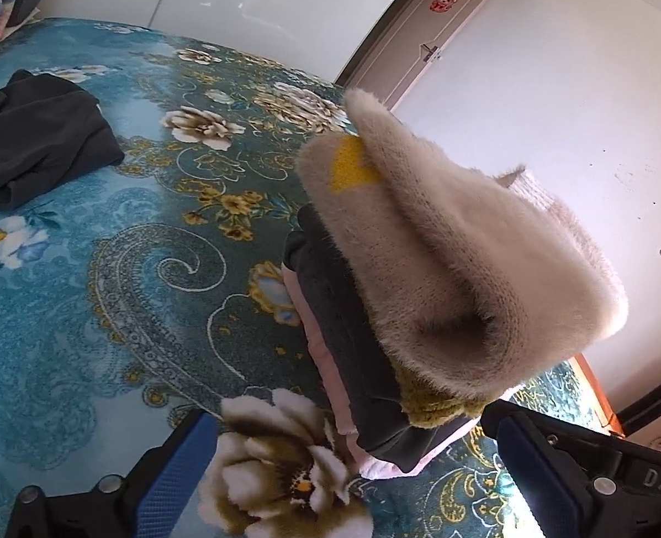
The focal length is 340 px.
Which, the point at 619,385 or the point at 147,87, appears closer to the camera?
the point at 147,87

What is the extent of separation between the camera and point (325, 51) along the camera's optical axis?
1.490 metres

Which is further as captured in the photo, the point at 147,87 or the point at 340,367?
the point at 147,87

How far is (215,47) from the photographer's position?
100.0 centimetres

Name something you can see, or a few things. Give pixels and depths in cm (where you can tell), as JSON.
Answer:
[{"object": "crumpled black garment", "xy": [1, 155]}, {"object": "teal floral bedspread", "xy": [73, 310], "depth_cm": 23.0}, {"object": "dark grey garment", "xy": [349, 343], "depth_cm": 24.0}, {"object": "folded fluffy beige garment", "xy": [459, 266], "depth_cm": 12.8}]

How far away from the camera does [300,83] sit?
1.074m

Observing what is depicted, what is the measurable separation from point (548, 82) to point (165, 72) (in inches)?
85.34

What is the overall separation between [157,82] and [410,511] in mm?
854

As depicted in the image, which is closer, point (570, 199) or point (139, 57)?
point (139, 57)

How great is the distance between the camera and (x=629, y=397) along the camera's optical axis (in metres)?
1.213

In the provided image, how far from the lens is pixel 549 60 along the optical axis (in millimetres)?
1601

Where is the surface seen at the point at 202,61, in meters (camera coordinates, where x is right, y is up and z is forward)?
(-0.389, 0.634, 0.831)

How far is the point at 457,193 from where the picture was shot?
0.171 m

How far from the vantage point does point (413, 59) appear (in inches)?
98.18

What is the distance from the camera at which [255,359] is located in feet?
0.958

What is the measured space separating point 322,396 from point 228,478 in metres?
0.119

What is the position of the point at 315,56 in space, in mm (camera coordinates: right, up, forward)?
(-93, 1092, 1494)

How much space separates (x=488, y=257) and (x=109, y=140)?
1.553ft
